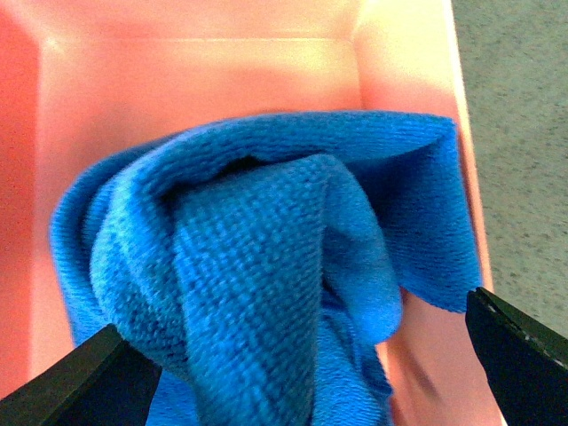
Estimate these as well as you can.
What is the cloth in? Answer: The cloth is in an orange-pink open container.
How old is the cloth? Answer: The photo doesn't show how old the cloth is.
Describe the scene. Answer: A crumpled blue cloth lies in an open, orange-pink container on a speckled gray surface. Dark gripper fingers are visible at the bottom left and right edges of the view.
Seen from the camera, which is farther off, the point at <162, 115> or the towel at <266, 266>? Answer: the point at <162, 115>
